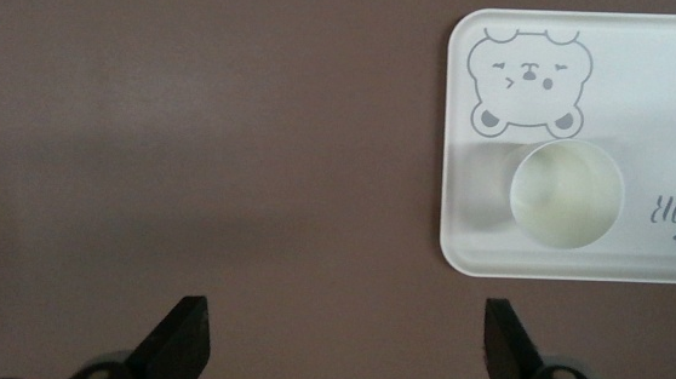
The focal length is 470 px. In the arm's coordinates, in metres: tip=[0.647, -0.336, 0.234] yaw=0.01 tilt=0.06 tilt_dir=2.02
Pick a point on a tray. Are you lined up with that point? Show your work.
Tray: at (658, 91)
Spot straight below the gripper: (370, 208)
Offset right in the picture ~ 0.240 m
Offset up in the picture ~ 0.095 m
Picture right, in the arm's axes = (cos(yaw), sin(yaw)) = (cos(0.01), sin(0.01)) = (1.000, 0.010)
Picture up, in the arm's axes = (-sin(yaw), cos(yaw)) = (-0.010, 1.000)
Move = offset right * picture right + offset up * picture up = 0.240 * (1.000, 0.010) + 0.095 * (-0.010, 1.000) = (0.239, 0.097) m
Target = tip + move = (0.647, -0.336) + (0.239, 0.097) = (0.886, -0.239) m
Length of the move = sqrt(0.239**2 + 0.097**2) = 0.258 m
Lined up (within 0.02 m)? 0.258 >= 0.02, so no
